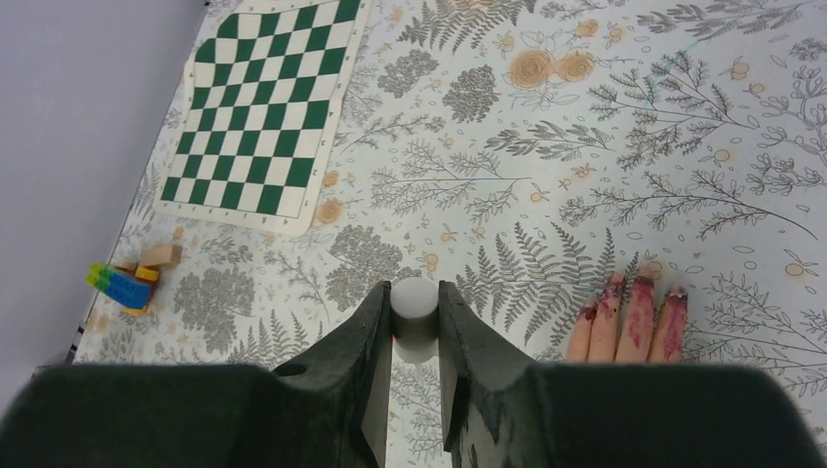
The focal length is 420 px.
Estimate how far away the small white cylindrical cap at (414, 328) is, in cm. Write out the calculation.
True size ~ 2.8 cm
Edge pixels: (413, 277), (416, 363)
Size in the image = sqrt((416 - 413)**2 + (363 - 277)**2) = 86 px
Depth = focal length * true size / size in the image = 420 * 2.8 / 86 = 13.7 cm
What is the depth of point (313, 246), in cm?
46.5
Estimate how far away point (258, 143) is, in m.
0.551
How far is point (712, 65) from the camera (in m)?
0.318
